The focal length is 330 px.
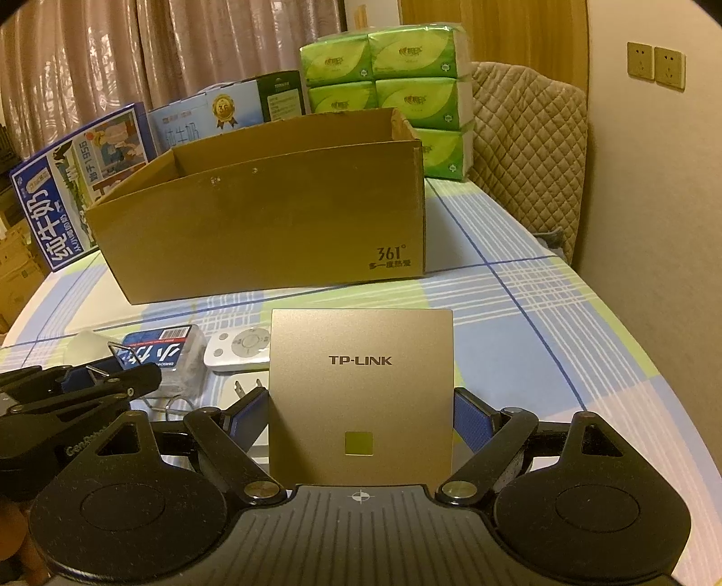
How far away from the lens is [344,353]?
136mm

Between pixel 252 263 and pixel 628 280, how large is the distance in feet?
2.718

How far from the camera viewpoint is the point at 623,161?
1.813ft

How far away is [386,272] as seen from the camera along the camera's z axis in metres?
0.302

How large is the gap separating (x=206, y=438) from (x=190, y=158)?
0.468 m

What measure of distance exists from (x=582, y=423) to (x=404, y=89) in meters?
0.494

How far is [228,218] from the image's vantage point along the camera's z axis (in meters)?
0.261

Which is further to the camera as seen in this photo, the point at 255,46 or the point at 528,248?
the point at 255,46

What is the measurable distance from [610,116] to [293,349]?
887 millimetres

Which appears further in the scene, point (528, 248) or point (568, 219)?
point (568, 219)

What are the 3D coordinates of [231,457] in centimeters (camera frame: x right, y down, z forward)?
(-3.0, 3.3, 6.8)

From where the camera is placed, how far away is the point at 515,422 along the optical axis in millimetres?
83

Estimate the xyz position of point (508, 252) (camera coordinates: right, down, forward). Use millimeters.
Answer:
(154, -62, 326)

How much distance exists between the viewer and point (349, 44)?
0.396m

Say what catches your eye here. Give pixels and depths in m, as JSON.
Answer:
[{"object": "checked tablecloth", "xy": [541, 324], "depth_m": 0.243}, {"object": "quilted chair", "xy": [528, 149], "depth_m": 0.611}]

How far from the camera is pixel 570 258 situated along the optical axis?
76.0 centimetres

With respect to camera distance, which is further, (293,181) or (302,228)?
(302,228)

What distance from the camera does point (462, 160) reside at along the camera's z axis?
17.79 inches
